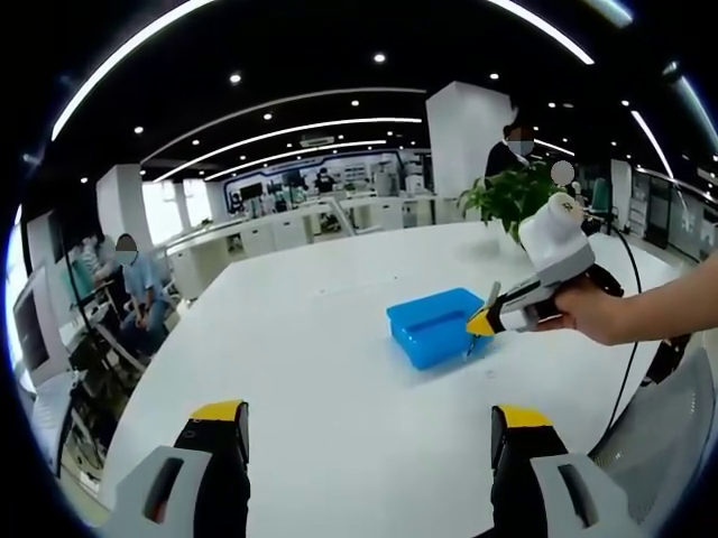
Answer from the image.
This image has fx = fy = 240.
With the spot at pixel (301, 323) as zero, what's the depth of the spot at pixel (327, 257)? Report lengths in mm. ~404 mm
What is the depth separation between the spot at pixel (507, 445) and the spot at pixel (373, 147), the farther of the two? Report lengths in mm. ~4568 mm
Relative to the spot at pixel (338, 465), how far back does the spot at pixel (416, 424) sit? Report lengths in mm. ~43 mm
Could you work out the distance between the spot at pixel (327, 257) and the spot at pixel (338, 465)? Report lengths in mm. ~772 mm
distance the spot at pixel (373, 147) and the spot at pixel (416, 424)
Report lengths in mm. ~5535 mm
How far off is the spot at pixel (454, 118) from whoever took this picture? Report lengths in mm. ~2458 mm
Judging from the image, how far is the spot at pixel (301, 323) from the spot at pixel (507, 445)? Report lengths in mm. ~478 mm
